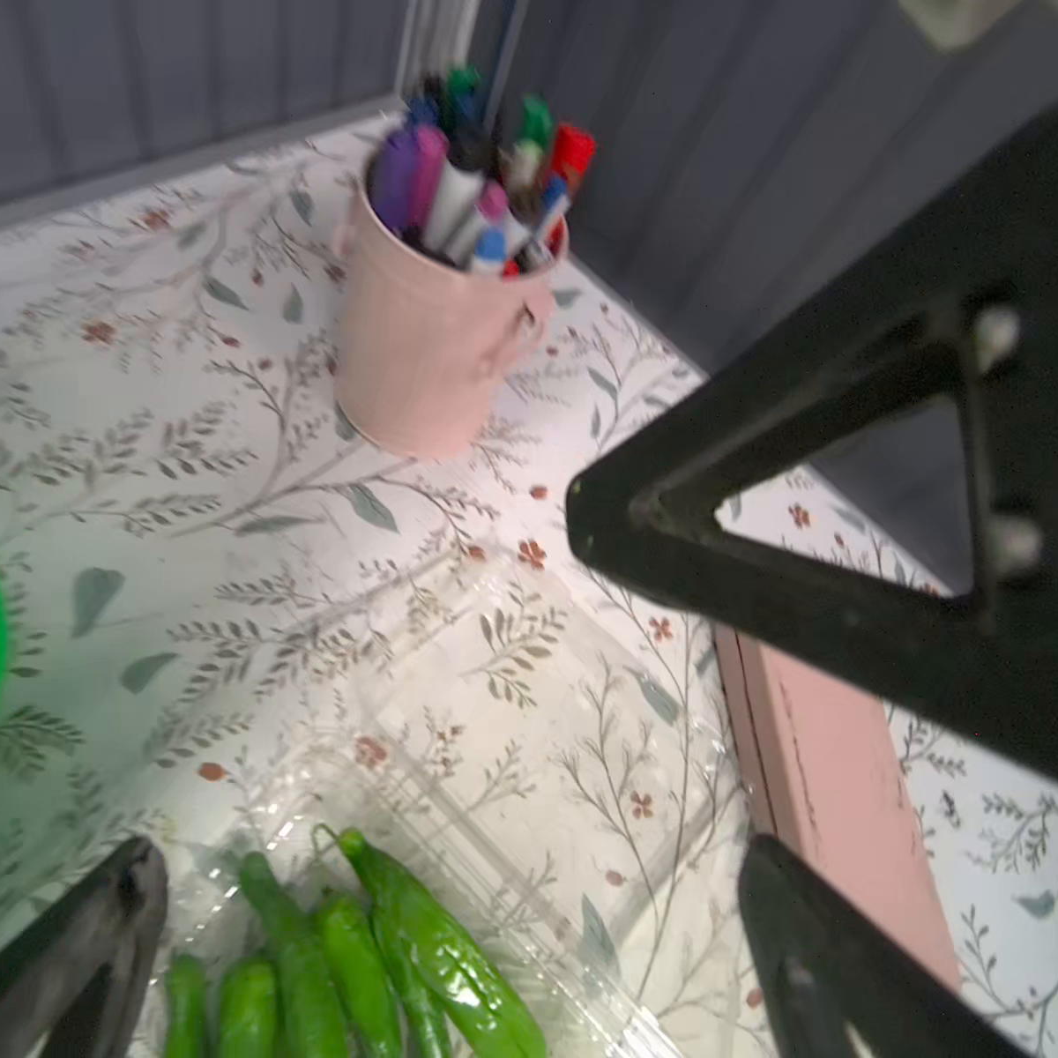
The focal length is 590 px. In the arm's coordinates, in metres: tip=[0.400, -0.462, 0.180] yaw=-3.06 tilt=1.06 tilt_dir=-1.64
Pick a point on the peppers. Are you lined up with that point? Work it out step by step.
Peppers: pixel (333, 951)
Where the gripper would land if lowered straight down: (345, 900)
Error right in the image ≈ -0.003 m
Error up in the image ≈ -0.014 m
Image right, in the arm's axes = (cos(yaw), sin(yaw)) = (cos(-3.06), sin(-3.06)) = (-0.997, -0.082)
Image up, in the arm's axes = (-sin(yaw), cos(yaw)) = (0.082, -0.997)
Move = error right × image right + error up × image up = -0.003 × (-0.997, -0.082) + (-0.014) × (0.082, -0.997) = (0.002, 0.014) m
Goal = tip + move = (0.400, -0.462) + (0.002, 0.014) = (0.402, -0.448) m
Length of the move = √(0.002² + 0.014²) = 0.014 m
Lined up (within 0.02 m)? 0.014 < 0.02, so yes
